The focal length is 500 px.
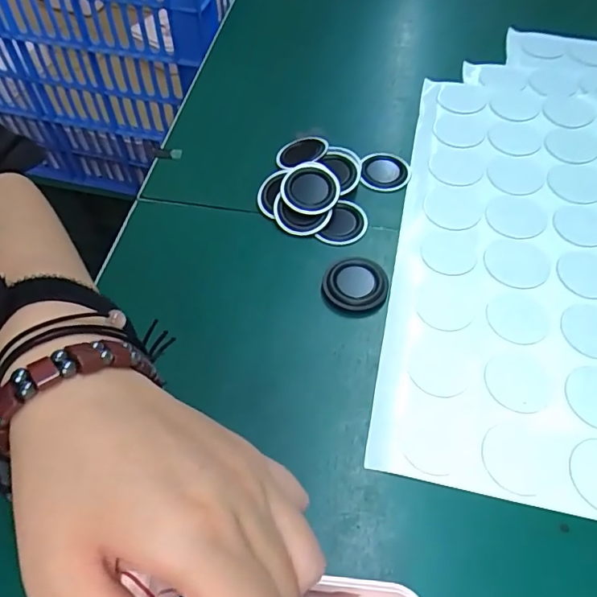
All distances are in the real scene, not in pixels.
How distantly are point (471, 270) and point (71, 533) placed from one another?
250 mm

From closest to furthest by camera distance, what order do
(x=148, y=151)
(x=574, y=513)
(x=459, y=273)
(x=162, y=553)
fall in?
(x=162, y=553), (x=574, y=513), (x=459, y=273), (x=148, y=151)

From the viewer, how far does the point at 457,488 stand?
0.238 m

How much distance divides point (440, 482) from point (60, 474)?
0.562 feet

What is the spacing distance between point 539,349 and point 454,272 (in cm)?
6.5

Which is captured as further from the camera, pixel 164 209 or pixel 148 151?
pixel 148 151

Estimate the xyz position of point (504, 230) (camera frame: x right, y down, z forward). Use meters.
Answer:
(0.133, -0.044, 0.320)

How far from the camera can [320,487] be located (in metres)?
0.242

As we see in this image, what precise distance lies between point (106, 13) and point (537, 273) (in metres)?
0.562

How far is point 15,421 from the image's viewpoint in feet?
0.536

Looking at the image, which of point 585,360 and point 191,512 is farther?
point 585,360

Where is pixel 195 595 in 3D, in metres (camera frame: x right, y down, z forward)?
(-0.028, 0.081, 0.135)

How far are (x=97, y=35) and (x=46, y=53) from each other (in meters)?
0.085

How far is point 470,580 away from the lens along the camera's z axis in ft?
0.713

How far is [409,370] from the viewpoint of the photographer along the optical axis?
10.57 inches

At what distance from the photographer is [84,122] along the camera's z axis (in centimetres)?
71.2

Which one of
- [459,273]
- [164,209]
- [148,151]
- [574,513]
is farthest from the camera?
[148,151]

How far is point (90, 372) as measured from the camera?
17.3cm

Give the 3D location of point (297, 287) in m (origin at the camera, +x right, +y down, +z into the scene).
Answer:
(-0.001, -0.007, 0.311)

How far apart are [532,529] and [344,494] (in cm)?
8.6

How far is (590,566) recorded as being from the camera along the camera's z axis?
21.9 centimetres

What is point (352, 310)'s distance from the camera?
11.66 inches

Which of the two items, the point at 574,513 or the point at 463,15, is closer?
the point at 574,513
